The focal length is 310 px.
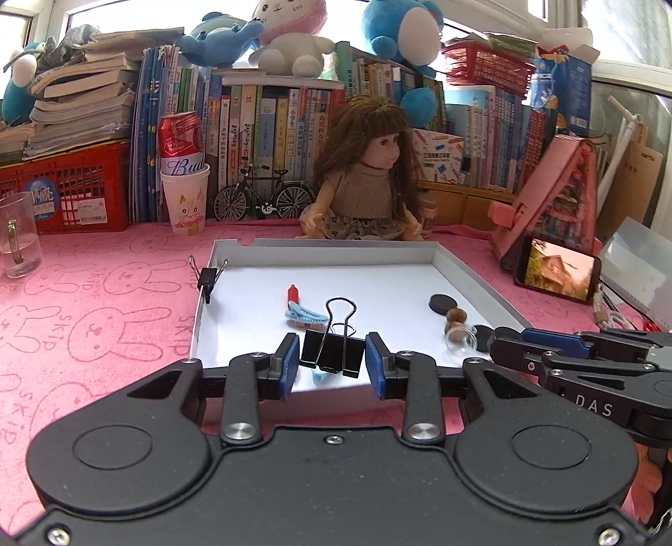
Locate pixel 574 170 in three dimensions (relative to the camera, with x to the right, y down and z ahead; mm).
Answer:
(374, -146, 365)

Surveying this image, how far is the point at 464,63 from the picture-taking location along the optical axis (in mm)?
529

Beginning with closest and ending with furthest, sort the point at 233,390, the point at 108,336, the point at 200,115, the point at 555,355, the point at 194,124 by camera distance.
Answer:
the point at 233,390 < the point at 555,355 < the point at 108,336 < the point at 194,124 < the point at 200,115

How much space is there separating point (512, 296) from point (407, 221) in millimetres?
191

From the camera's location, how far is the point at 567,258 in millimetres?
396

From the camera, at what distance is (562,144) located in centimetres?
38.7

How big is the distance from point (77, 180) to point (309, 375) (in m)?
0.487

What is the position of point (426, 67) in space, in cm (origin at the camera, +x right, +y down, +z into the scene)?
(19.8, -42.3, 55.6)

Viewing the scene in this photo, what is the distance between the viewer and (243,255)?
36.5cm

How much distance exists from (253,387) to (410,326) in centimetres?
24.5

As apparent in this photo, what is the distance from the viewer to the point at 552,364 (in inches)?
5.36

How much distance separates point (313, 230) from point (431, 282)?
0.546 feet

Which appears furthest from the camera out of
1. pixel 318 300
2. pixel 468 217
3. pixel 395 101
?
pixel 468 217

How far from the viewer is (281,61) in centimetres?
46.2

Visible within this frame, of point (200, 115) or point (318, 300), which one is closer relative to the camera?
point (318, 300)

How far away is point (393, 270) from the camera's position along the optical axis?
40.6 cm

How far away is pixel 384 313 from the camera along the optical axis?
317 millimetres

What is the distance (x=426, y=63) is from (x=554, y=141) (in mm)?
312

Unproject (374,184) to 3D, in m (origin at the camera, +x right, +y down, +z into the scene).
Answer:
(0.060, -0.120, 0.457)

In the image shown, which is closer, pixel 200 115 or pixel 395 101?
pixel 200 115

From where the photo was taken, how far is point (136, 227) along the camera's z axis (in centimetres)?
44.6

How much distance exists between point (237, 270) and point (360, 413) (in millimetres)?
226

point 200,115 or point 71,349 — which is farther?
point 200,115
